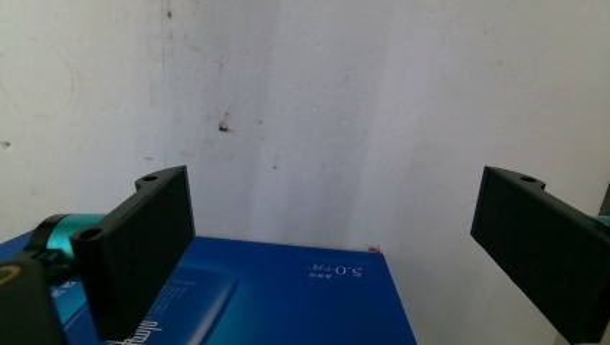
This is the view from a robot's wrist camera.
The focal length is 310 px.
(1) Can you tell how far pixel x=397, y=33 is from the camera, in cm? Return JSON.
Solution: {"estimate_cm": 19.0}
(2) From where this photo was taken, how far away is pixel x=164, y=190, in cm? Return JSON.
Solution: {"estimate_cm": 8.5}
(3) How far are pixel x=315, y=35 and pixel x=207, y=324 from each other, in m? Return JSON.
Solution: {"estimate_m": 0.170}
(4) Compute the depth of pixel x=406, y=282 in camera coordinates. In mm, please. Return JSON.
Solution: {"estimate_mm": 233}
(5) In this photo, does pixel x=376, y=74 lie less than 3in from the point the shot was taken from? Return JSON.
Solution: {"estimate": false}
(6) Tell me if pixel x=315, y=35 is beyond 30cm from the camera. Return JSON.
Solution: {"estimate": false}
